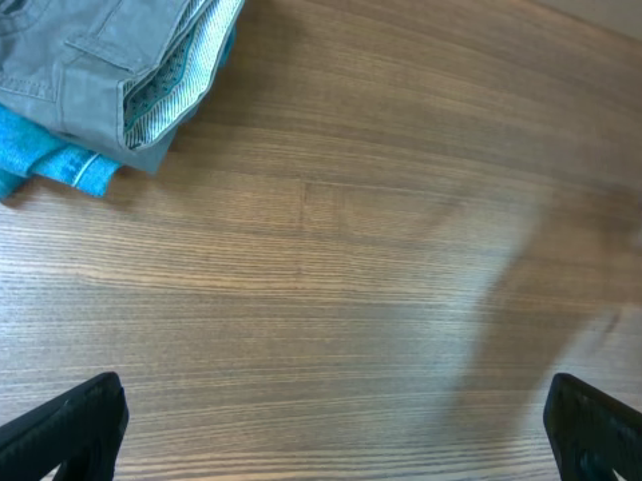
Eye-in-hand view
The spot at pixel column 92, row 30 is how far from the camera (inches)? Just the number.
=> 10.3
What's the depth of the spot at pixel column 573, row 239 in this frame (inches)? Just the number.
=> 18.7
The spot at pixel column 630, row 461 is how far from the spot at pixel column 92, row 30 (inches)? Just the number.
=> 12.3
I'm checking: the spot at pixel column 360, row 385 further than 7 inches from the camera? Reply YES or NO.
=> YES
From the viewpoint of this shot, is the spot at pixel column 630, row 461 under 2 inches away? Reply YES or NO.
=> NO
Which is nearer to the camera, would you say: the spot at pixel column 304, row 197 or the spot at pixel column 434, row 50?
=> spot at pixel column 304, row 197
